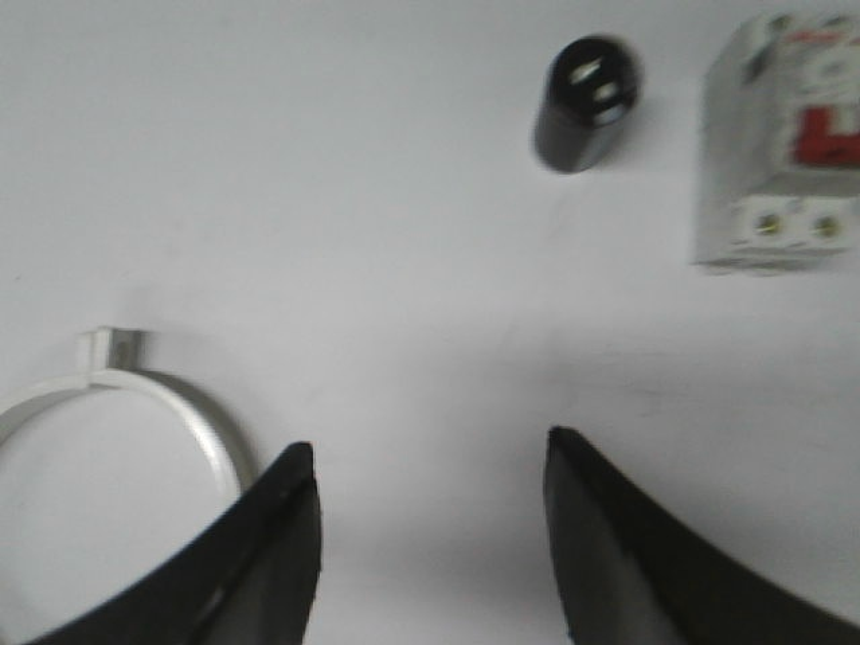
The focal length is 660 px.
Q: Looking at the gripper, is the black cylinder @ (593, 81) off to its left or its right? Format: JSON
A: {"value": "right"}
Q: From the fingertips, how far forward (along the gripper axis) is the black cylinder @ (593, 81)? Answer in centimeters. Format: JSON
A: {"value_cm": 12.5}
